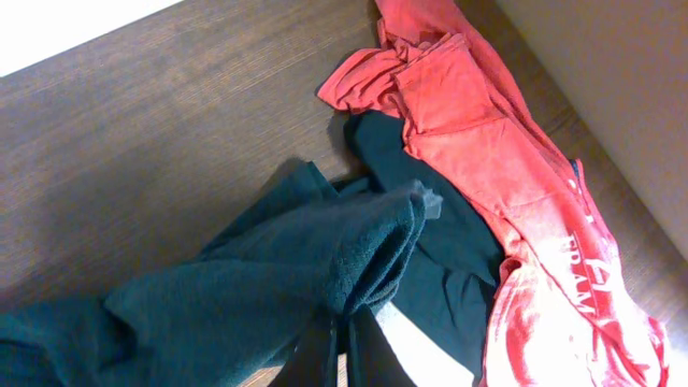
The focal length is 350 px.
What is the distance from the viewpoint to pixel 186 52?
1.448 feet

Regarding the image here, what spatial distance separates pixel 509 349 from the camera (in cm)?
41.4

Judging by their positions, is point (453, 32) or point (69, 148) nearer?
point (69, 148)

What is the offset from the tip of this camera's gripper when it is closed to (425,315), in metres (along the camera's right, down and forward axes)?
(0.101, 0.112, 0.323)

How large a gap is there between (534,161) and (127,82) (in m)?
0.519

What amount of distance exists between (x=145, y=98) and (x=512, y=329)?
0.523 m

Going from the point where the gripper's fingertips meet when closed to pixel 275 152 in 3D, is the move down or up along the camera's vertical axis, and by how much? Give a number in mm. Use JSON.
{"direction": "up", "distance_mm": 85}

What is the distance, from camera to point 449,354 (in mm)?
414

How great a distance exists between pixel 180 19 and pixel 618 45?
1.820 ft

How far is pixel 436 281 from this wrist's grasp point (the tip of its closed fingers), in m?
0.358

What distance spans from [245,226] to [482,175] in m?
0.290

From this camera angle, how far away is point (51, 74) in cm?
41.2

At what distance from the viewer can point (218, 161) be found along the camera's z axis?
420 millimetres

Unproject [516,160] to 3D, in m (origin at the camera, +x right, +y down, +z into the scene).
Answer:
(0.223, -0.041, 0.442)

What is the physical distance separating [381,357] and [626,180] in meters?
0.601

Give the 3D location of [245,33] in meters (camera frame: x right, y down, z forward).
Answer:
(-0.126, -0.210, 0.458)

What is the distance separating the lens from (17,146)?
0.391 m

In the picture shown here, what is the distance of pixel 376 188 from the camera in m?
0.418

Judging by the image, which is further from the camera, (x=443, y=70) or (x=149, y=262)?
(x=443, y=70)

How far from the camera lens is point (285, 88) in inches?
17.73

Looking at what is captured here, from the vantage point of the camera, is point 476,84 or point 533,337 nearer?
point 533,337

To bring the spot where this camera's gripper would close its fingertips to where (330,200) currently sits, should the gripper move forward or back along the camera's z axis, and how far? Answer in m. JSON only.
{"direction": "forward", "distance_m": 0.305}

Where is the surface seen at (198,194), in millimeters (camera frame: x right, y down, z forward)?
(-168, 1, 409)

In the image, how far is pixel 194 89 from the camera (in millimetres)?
433

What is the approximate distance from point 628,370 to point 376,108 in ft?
1.452
